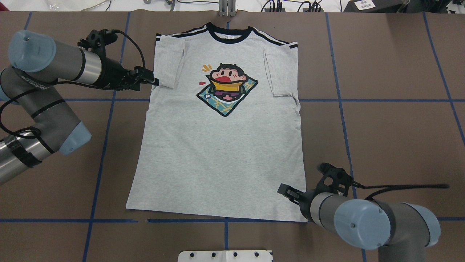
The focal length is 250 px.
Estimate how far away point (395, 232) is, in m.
0.441
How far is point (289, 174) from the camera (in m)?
0.807
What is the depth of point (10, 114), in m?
0.862
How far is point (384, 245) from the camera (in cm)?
46.4
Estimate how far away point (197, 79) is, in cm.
92.8
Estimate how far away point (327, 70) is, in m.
0.946
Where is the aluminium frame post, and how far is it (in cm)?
(227, 7), 98.7 cm
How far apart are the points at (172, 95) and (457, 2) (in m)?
1.387
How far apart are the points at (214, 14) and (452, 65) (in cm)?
94.2
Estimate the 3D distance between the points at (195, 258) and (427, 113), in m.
0.911
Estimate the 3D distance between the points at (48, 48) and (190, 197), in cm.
51.4
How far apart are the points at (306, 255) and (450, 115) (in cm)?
70.8
